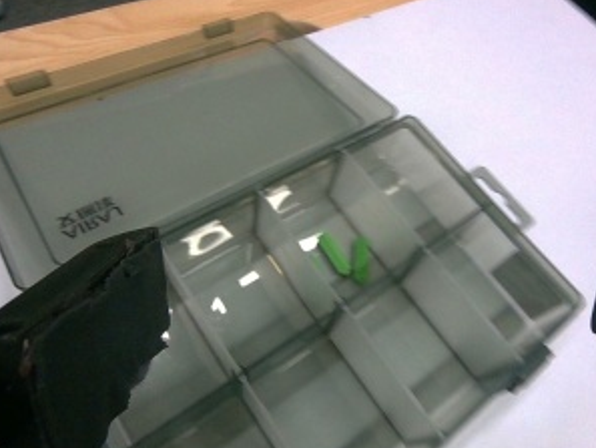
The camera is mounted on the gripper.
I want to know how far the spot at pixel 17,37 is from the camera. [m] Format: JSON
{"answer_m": 0.302}
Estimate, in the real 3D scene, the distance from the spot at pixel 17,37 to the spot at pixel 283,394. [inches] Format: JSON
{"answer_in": 11.2}
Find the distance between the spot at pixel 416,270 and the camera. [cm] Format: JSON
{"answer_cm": 20.6}
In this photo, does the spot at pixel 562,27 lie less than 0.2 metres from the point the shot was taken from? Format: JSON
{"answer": false}
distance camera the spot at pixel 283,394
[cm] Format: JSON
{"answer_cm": 19.6}
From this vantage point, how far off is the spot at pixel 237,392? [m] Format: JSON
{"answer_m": 0.187}
